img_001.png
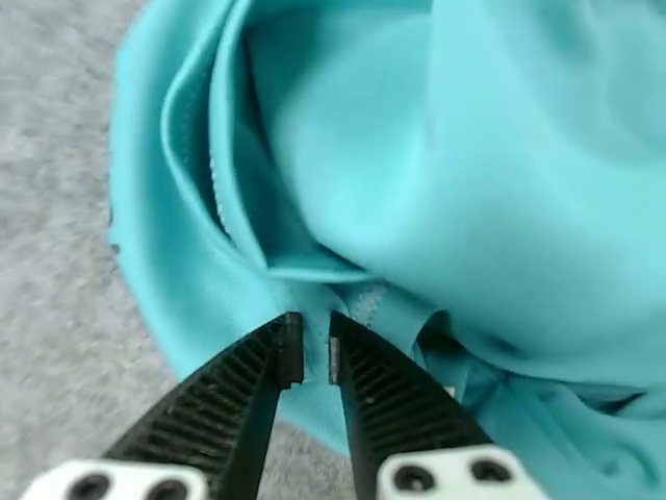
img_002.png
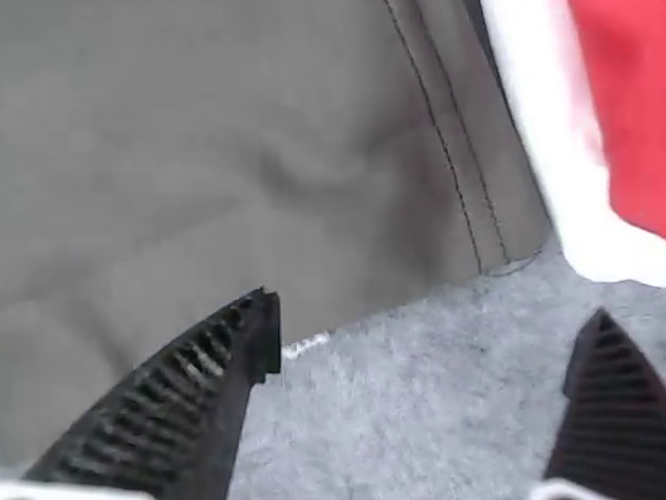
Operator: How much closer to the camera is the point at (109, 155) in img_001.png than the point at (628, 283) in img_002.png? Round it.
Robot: 4 cm
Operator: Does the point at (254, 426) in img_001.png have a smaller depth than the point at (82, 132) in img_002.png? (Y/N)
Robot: Y
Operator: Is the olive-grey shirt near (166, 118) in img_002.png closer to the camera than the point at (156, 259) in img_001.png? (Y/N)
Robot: N
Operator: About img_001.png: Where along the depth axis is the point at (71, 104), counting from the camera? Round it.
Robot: approximately 13 cm
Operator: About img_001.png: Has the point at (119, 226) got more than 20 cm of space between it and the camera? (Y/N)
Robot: N
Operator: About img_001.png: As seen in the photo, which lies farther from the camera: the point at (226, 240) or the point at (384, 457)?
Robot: the point at (226, 240)
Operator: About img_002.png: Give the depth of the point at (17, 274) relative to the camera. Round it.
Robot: approximately 19 cm
